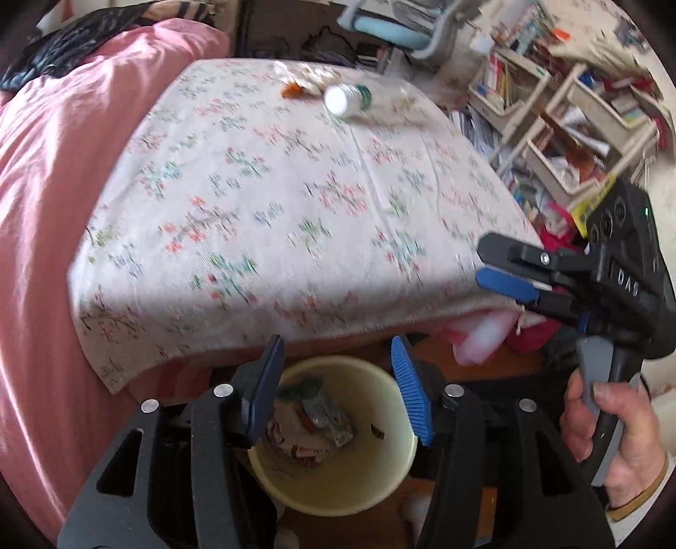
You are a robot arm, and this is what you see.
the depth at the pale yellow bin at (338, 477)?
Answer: The pale yellow bin at (338, 477) sits about 33.1 cm away.
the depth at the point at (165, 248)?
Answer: The point at (165, 248) sits about 14.7 cm away.
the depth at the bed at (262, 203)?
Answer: The bed at (262, 203) sits about 18.8 cm away.
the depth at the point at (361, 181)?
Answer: The point at (361, 181) sits about 23.2 cm away.
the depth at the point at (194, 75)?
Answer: The point at (194, 75) sits about 28.8 cm away.
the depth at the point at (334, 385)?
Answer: The point at (334, 385) sits about 40.7 cm away.
